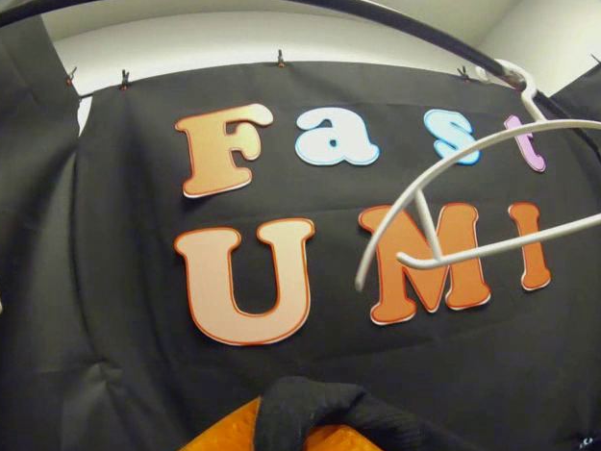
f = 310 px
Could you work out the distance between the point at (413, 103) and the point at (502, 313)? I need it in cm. Roughly 74.5 cm.
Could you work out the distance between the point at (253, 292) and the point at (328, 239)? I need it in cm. Roughly 22.0 cm.
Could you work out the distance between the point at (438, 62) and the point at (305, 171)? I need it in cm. Roughly 93.3 cm.
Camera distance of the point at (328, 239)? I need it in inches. It's roughly 27.8 in from the lens.
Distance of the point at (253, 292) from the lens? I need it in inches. Looks like 26.3 in.
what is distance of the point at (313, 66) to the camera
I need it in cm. Its depth is about 90.5 cm.
